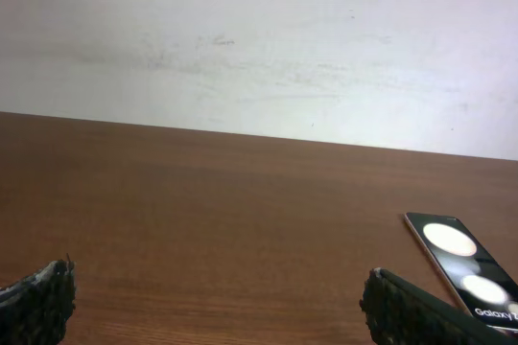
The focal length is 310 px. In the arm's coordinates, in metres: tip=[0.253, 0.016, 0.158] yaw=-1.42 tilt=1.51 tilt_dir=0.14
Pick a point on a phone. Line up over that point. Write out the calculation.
Phone: pixel (496, 302)
Where the gripper would land: below the image
Gap right in the image ~ 0.275 m
Gap up in the image ~ 0.132 m
Image right, in the arm's axes = (cos(yaw), sin(yaw)) = (cos(-1.42), sin(-1.42)) = (0.150, -0.989)
Image up, in the arm's axes = (-sin(yaw), cos(yaw)) = (0.989, 0.150)
Move = gap right * image right + gap up * image up = 0.275 * (0.150, -0.989) + 0.132 * (0.989, 0.150) = (0.172, -0.252) m
Goal = tip + move = (0.253, 0.016) + (0.172, -0.252) = (0.425, -0.236) m
Distance to move = sqrt(0.172**2 + (-0.252)**2) = 0.305 m
Already lined up (within 0.02 m)? 0.305 >= 0.02, so no
